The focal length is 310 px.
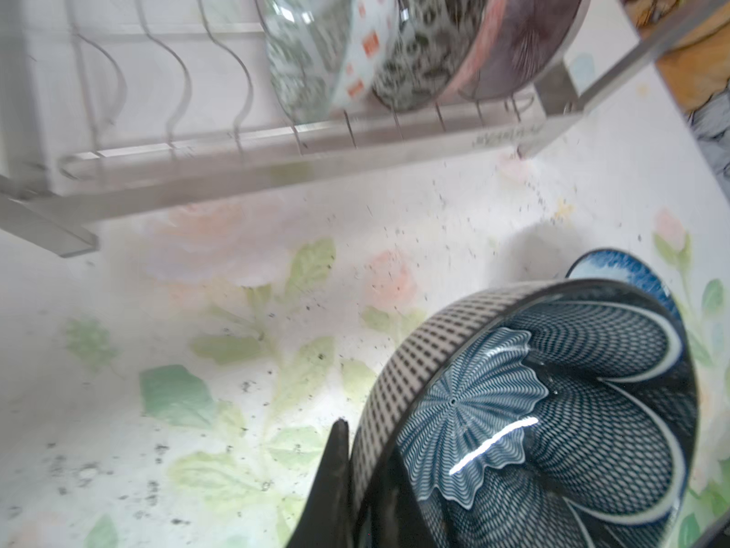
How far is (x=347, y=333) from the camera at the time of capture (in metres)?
0.230

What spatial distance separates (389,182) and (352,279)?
88mm

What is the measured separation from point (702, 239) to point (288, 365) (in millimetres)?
470

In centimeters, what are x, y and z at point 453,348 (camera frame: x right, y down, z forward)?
(1.8, 1.4, 6.5)

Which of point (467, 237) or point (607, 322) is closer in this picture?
point (607, 322)

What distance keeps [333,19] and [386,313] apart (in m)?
0.176

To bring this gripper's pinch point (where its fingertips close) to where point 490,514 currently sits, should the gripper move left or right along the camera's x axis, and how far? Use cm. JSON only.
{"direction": "right", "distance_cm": 5.0}

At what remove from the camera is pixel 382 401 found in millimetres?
71

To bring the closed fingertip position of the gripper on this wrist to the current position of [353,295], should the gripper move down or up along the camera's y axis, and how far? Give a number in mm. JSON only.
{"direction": "up", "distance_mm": 33}

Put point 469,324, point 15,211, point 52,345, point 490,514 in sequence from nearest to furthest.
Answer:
point 469,324 < point 490,514 < point 15,211 < point 52,345

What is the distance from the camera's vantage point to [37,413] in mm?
176

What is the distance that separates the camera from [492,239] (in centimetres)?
28.0

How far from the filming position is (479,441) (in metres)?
0.129

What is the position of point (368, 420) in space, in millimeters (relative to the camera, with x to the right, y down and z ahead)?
(1, 32, 73)

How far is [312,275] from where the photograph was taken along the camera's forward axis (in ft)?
0.762

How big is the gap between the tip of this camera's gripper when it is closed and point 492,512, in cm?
6.9

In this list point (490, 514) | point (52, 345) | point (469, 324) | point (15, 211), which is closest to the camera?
point (469, 324)

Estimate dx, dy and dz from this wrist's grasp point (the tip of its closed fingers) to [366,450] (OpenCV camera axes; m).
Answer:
(0.002, -0.012, -0.027)

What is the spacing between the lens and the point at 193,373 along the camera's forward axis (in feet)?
0.656

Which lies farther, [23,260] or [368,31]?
[23,260]

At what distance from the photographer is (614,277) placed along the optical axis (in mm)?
256

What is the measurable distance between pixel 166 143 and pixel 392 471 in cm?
25.2

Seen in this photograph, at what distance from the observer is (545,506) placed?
0.118 m

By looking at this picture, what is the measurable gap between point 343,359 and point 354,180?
135 millimetres

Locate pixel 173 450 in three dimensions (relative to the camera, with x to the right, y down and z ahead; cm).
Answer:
(-11.7, 10.0, 18.9)

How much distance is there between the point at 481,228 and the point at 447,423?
0.195 metres

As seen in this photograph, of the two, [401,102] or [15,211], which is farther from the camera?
[401,102]
